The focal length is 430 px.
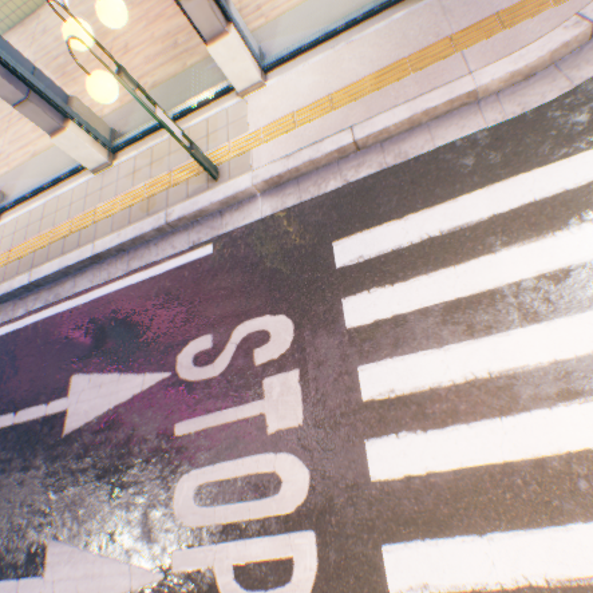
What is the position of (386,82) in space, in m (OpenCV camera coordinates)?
(1.07, -2.53, 5.15)

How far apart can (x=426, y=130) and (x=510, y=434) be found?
3.34m

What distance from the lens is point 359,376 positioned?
406cm

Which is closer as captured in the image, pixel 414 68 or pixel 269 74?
pixel 414 68

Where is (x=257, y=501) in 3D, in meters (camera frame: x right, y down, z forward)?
(-0.36, 1.96, 4.03)

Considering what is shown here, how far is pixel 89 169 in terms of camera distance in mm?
7239

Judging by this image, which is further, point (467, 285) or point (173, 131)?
point (173, 131)

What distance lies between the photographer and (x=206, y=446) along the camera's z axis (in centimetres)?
453

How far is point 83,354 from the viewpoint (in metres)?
6.01

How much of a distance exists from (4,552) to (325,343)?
475 cm

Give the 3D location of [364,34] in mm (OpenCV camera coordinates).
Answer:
(898, -3400, 5672)

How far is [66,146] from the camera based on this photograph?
6810 mm

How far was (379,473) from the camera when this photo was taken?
3633 millimetres

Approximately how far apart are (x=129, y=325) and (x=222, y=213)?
6.46 feet

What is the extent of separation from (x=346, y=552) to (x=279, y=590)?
2.31 ft

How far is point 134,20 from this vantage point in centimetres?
909

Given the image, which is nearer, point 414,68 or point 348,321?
point 348,321

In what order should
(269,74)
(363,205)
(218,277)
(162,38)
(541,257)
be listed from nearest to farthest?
(541,257) < (363,205) < (218,277) < (269,74) < (162,38)

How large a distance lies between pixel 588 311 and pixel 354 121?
3.26m

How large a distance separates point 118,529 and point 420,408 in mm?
3511

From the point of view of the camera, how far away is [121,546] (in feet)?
14.8

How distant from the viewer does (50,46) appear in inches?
421

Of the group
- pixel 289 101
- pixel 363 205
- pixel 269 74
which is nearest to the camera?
pixel 363 205
